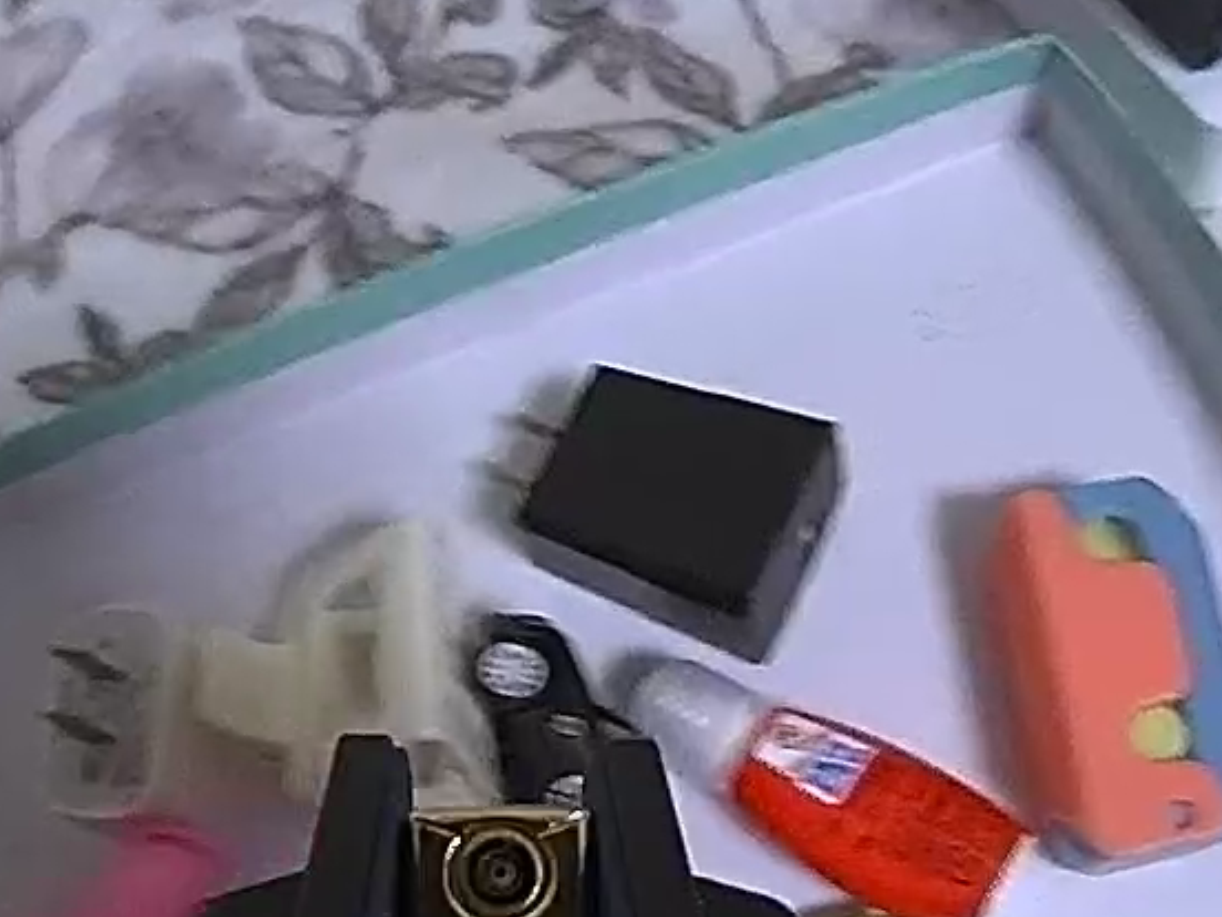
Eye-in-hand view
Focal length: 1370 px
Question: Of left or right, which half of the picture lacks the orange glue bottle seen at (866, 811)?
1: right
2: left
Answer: 2

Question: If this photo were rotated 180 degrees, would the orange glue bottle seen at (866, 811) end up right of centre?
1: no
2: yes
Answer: 1

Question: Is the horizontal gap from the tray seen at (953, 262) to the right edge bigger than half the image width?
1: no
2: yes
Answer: 1

